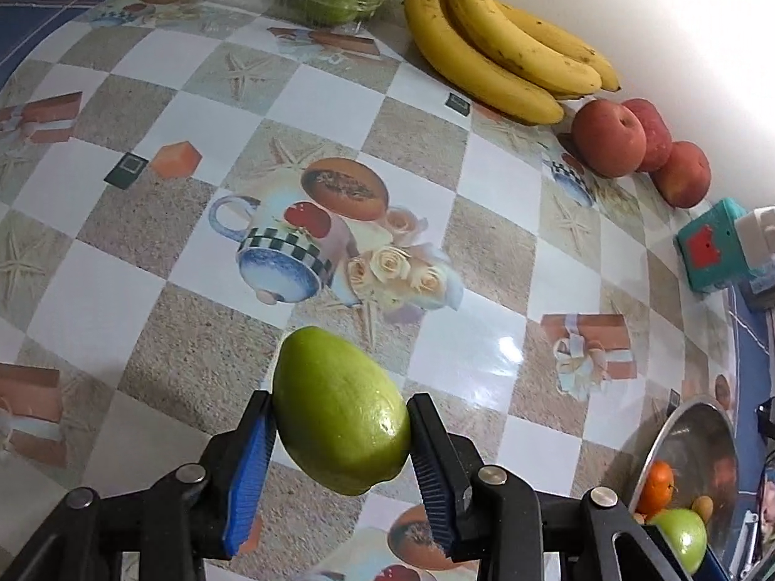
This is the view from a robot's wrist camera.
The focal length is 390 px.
Tell me how wide the green mango is. [centimeters] A rough figure will do.
5 centimeters
Any idea how far the worktop seen at (130, 260) is from the green mango seen at (340, 413) in centimeters? A rough figure will do.
15 centimeters
what depth is the green mango at
[centimeters] A rough figure will do.
10 centimeters
